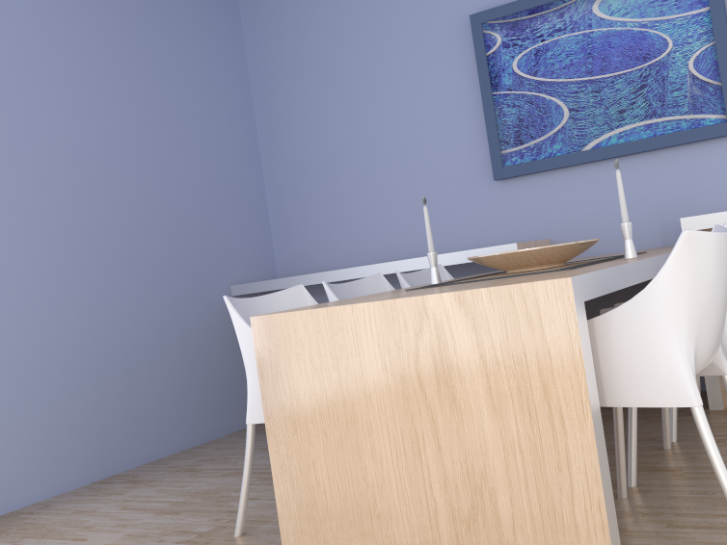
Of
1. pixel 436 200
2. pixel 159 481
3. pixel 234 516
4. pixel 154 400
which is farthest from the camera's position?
pixel 436 200

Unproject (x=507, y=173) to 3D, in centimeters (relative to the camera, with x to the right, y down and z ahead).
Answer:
(76, -52, 451)

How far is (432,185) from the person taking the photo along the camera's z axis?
15.8 ft

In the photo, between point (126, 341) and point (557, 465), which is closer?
point (557, 465)

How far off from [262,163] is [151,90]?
956 mm

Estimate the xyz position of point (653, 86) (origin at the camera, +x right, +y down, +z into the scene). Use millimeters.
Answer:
(1397, -899, 4081)

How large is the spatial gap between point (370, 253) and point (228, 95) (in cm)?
133

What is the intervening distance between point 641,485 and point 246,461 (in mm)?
1275

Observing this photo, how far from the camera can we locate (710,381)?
3678 millimetres

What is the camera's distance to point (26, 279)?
392cm

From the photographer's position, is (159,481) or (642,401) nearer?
(642,401)

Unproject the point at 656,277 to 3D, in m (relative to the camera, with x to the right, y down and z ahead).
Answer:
(0.72, 0.01, 2.09)

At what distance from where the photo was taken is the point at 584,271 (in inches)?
91.5

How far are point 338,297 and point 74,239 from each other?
1503 mm

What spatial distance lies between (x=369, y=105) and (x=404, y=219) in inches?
27.8

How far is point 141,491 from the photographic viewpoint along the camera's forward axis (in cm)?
375

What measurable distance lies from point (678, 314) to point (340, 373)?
36.1 inches

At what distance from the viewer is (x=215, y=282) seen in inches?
196

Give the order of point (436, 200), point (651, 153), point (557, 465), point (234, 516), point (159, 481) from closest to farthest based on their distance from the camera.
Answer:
point (557, 465) → point (234, 516) → point (159, 481) → point (651, 153) → point (436, 200)

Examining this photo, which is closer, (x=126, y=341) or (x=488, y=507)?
(x=488, y=507)

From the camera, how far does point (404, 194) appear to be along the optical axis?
16.2ft

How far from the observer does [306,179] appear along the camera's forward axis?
529cm

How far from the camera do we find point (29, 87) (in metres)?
4.05
